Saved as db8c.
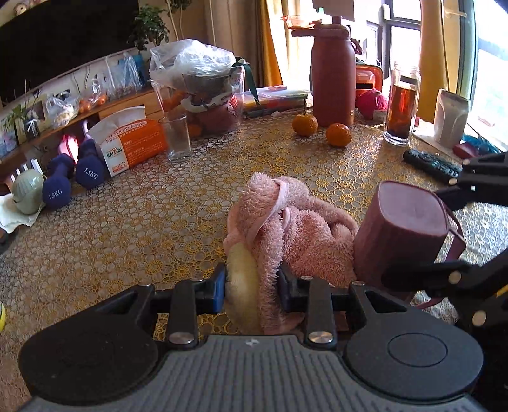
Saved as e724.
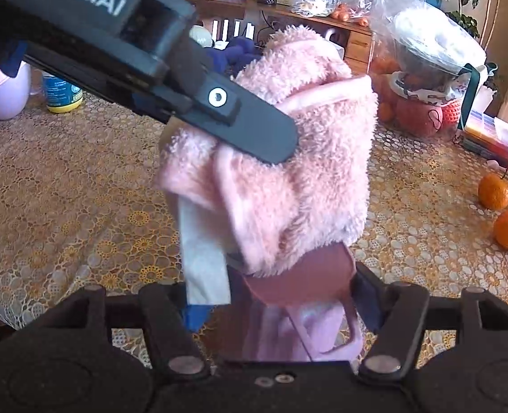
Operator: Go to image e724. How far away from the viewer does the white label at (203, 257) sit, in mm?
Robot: approximately 115 mm
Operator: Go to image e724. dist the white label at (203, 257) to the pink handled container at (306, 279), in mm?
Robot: approximately 37 mm
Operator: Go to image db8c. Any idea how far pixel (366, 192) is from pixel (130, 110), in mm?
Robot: approximately 433 mm
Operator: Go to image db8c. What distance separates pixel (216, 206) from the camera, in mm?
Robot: approximately 300 mm
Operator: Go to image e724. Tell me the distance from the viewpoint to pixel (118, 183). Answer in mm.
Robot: approximately 327 mm
